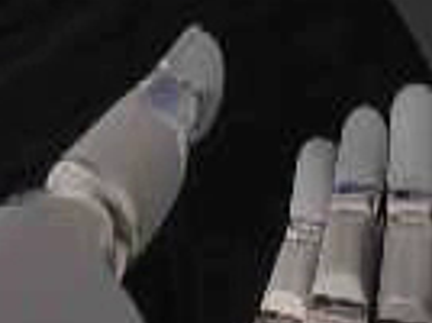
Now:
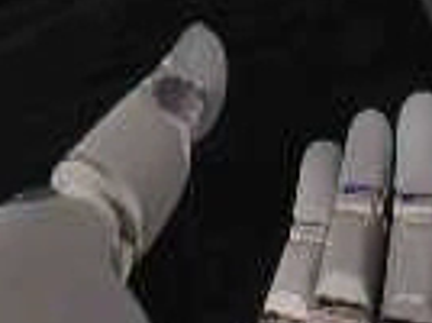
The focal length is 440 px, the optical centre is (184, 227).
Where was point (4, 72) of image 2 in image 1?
out of view
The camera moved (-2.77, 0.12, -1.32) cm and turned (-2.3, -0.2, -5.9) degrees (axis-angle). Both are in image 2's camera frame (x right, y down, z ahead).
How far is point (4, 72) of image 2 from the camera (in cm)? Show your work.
Match in image 1: out of view, so can't triangulate
Depth by eye ≈ 112.4 cm
